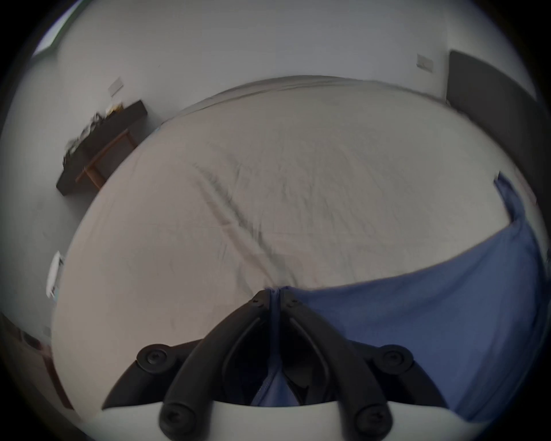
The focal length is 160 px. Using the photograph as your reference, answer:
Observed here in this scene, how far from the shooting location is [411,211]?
143 millimetres

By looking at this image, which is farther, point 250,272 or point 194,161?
point 194,161

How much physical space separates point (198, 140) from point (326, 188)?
332mm

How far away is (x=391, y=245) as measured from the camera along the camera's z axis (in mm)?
127

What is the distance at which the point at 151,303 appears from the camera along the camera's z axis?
0.409ft

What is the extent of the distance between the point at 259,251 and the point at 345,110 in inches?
15.75

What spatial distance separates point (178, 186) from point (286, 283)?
22.3 cm

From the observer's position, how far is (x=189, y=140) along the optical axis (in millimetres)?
355

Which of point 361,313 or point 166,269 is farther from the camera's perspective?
point 166,269

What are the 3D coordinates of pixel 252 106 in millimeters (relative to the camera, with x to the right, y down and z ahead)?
(-76, -371, 439)

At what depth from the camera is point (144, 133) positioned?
90.8 centimetres

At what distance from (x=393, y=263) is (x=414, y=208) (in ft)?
0.264

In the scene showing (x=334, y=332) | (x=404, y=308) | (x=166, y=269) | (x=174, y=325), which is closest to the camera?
(x=334, y=332)

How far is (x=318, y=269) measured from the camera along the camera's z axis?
0.128m

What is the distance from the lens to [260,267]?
0.449 ft

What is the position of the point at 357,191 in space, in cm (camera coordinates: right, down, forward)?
(9.3, -3.3, 16.9)

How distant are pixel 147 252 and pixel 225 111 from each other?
50.7 centimetres

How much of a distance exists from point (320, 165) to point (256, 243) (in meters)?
0.134

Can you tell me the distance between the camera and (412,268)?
0.360 ft

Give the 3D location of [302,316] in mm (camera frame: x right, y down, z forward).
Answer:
(14, 50, 76)

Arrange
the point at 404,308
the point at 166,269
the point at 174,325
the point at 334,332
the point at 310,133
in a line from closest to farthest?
the point at 334,332 → the point at 404,308 → the point at 174,325 → the point at 166,269 → the point at 310,133

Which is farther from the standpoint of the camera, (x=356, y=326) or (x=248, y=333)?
(x=356, y=326)

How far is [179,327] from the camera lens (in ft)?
0.361
